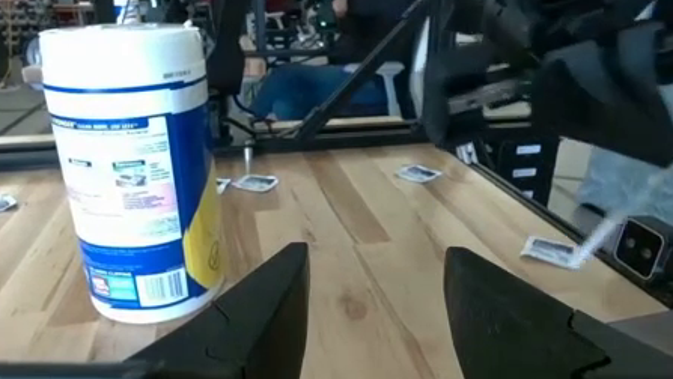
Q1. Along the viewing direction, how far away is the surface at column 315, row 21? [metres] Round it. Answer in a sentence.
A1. The surface at column 315, row 21 is at a depth of 2.00 metres.

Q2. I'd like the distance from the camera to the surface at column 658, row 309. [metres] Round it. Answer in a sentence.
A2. The surface at column 658, row 309 appears at a camera distance of 0.41 metres.

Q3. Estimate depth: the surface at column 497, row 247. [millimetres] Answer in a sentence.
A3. Seen from the camera, the surface at column 497, row 247 lies at a depth of 508 millimetres.

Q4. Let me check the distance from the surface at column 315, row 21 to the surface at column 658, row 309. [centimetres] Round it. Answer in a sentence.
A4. A string stretched from the surface at column 315, row 21 to the surface at column 658, row 309 would measure 182 centimetres.

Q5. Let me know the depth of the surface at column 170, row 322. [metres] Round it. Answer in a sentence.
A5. In camera coordinates, the surface at column 170, row 322 has a depth of 0.40 metres.

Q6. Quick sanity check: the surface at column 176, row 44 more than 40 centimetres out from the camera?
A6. no

